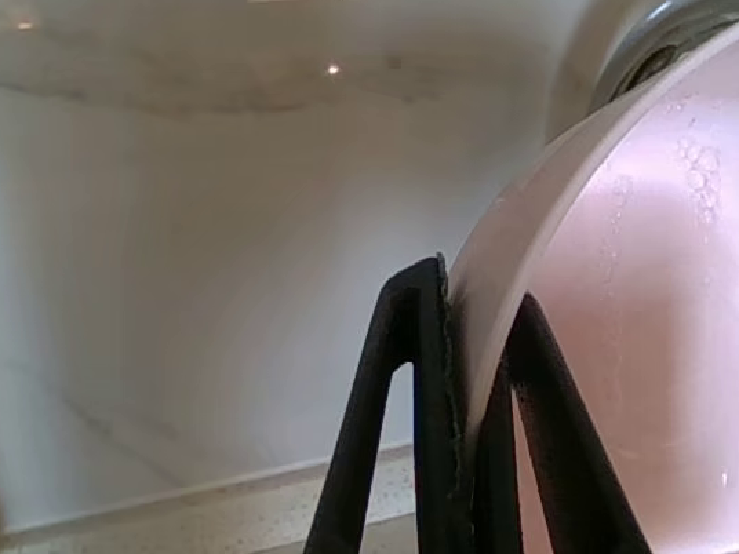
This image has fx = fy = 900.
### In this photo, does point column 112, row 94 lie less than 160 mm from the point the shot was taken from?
No

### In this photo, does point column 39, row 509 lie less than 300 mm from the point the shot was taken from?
No

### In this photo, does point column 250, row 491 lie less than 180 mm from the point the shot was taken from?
No

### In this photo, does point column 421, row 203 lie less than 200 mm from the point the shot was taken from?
No

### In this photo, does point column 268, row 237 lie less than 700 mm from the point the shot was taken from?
Yes

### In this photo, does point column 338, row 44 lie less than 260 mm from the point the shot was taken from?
No

